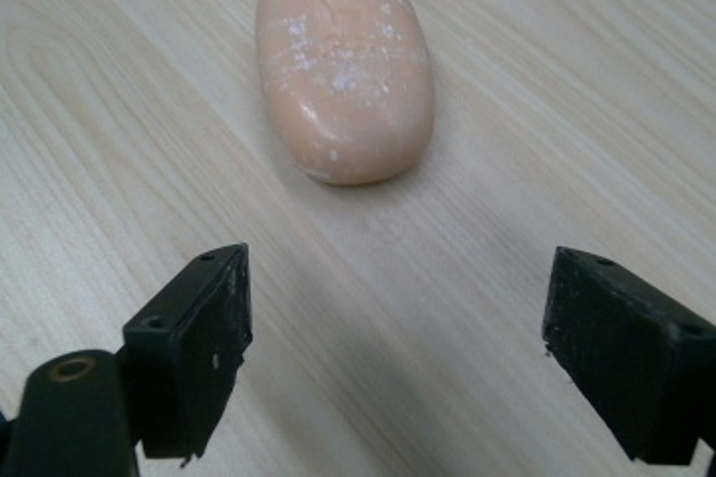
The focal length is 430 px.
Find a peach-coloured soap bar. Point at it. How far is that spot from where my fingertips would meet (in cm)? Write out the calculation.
Where the fingertips would meet: at (389, 263), depth ≈ 11.2 cm
Peach-coloured soap bar: at (345, 84), depth ≈ 13.4 cm
Forward = object depth − fingertip depth = 13.4 − 11.2 = 2.2 cm
Right of the fingertips ≈ -1.2 cm
Down from the fingertips ≈ -5.4 cm
Distance = √(forward² + right² + down²) = √(2.2² + (-1.2)² + (-5.4)²) = 6.0 cm
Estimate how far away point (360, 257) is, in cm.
14.7
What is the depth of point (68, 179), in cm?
14.9
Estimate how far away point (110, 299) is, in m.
0.139
